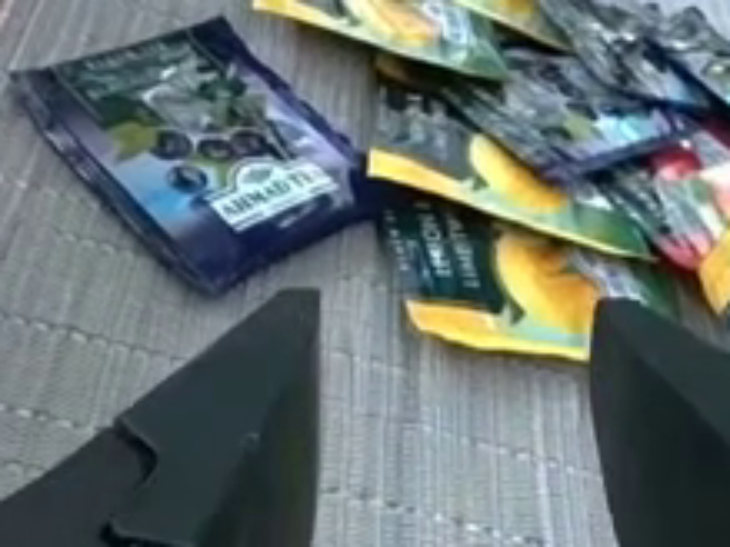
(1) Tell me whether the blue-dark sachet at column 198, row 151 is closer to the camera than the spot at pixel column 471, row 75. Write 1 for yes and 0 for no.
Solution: 1
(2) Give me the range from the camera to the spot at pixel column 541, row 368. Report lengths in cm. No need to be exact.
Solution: 26cm
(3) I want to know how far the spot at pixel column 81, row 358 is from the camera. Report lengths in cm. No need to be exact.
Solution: 22cm
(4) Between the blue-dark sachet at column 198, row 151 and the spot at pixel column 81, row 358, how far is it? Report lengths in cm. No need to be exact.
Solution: 7cm
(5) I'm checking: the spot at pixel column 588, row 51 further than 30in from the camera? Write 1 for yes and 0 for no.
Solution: 0
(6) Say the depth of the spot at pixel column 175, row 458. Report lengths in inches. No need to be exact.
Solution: 3in
